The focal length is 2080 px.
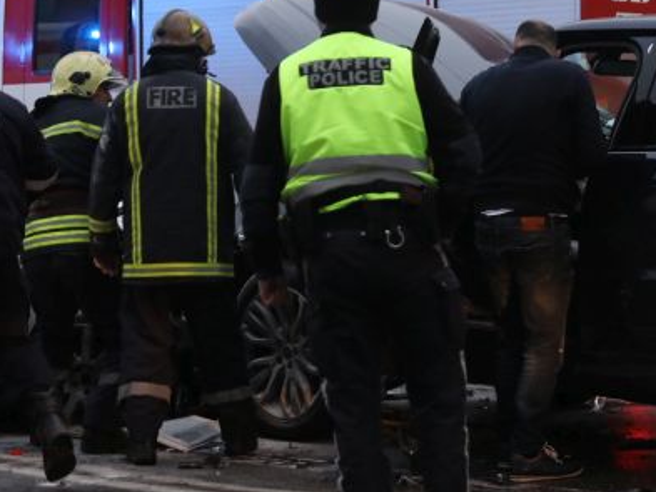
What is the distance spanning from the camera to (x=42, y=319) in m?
9.70

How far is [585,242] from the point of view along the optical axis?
853 centimetres

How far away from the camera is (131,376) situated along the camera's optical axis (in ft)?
28.3

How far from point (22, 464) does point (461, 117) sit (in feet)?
11.4

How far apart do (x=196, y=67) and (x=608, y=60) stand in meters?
1.74

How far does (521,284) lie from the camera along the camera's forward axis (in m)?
8.32

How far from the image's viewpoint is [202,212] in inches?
335

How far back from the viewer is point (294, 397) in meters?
9.54

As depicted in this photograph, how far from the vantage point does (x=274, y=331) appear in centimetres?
959

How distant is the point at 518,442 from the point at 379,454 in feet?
6.99

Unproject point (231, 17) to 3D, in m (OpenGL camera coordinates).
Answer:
(-0.68, 1.62, -14.78)

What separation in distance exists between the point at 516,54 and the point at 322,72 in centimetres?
227

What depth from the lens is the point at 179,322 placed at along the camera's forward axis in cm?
1012

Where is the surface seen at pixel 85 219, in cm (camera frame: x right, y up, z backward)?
(-108, 12, -946)

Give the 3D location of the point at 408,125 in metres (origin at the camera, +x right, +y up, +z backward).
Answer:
(0.25, 0.37, -6.42)

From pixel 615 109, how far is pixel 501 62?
562 millimetres

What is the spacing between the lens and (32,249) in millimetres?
9501

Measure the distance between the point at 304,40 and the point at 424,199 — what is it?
132 inches
